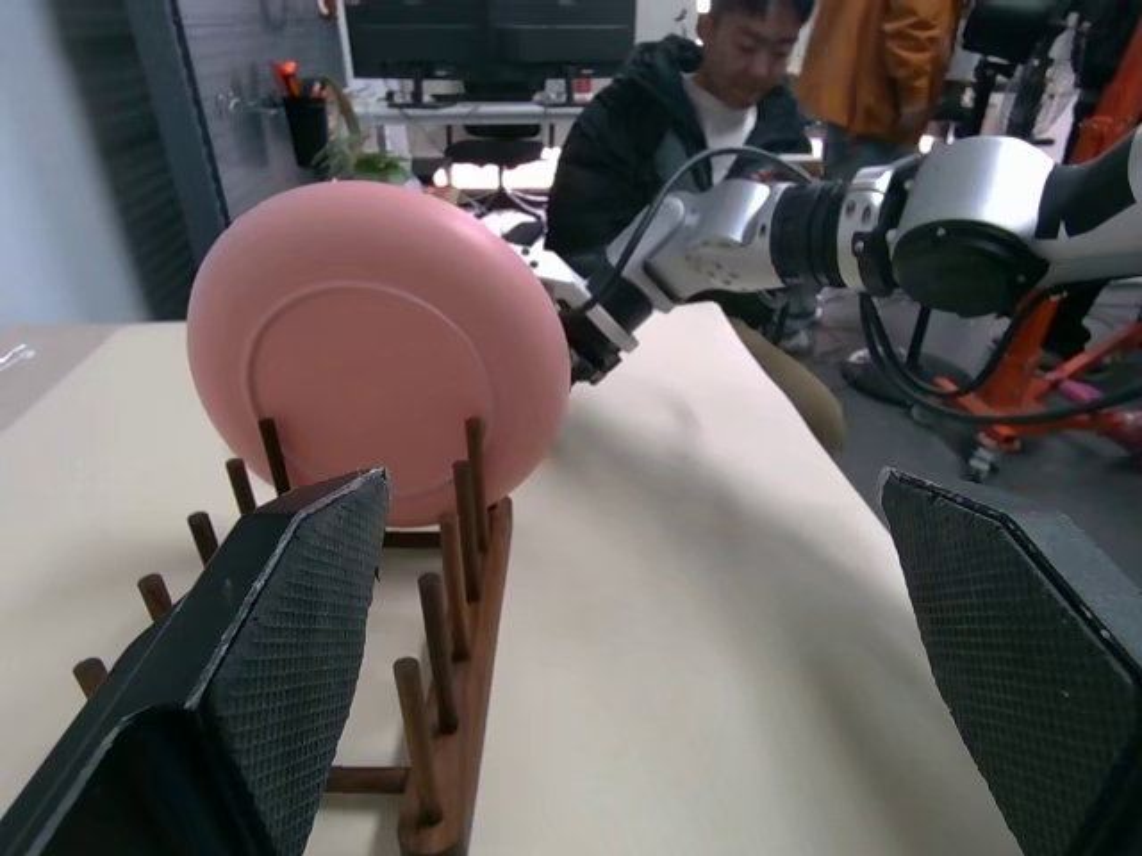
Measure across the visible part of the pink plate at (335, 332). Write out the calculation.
Physical span ≈ 18.0 cm
Opposite edges: (197, 281), (562, 416)
Span in pixels = √((562 - 197)² + (416 - 281)²) = 389 px
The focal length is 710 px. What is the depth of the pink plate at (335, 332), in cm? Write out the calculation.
Distance = focal length · physical span / span in pixels = 710 · 18.0 / 389 = 32.9 cm
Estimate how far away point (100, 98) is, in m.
1.025
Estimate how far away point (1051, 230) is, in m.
0.305
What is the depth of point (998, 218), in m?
0.307
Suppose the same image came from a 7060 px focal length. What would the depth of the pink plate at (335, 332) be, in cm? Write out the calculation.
Distance = focal length · physical span / span in pixels = 7060 · 18.0 / 389 = 326.7 cm
